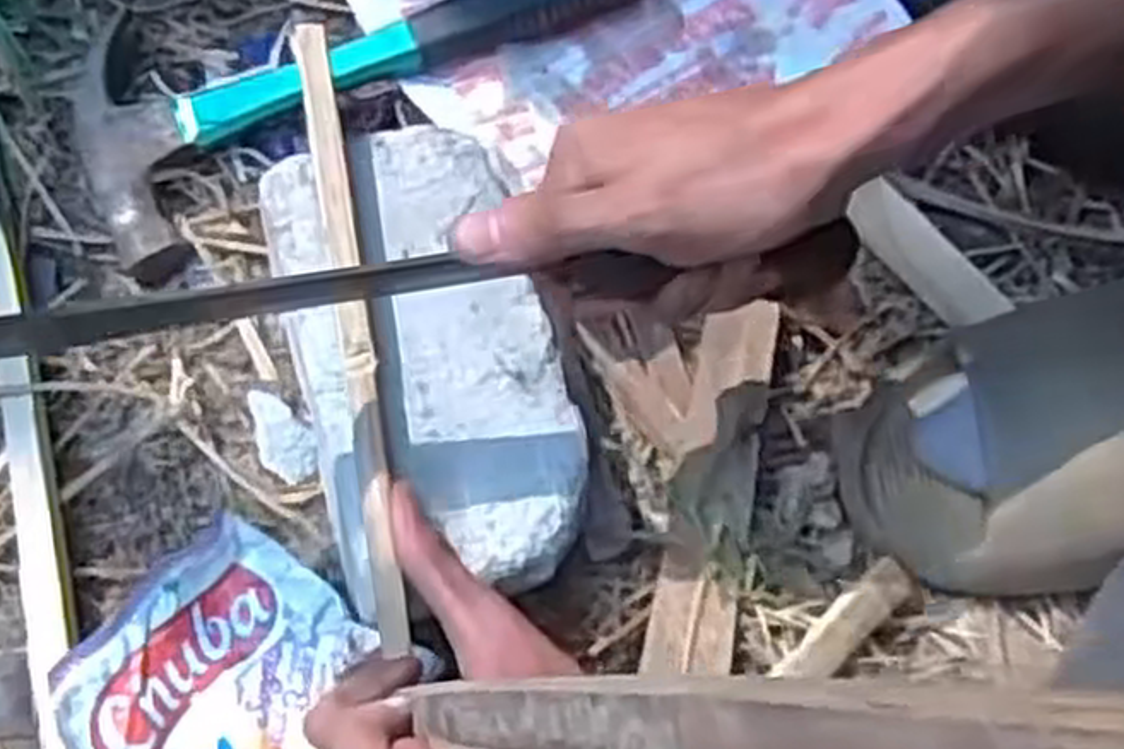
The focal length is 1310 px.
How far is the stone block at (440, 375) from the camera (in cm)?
54.0
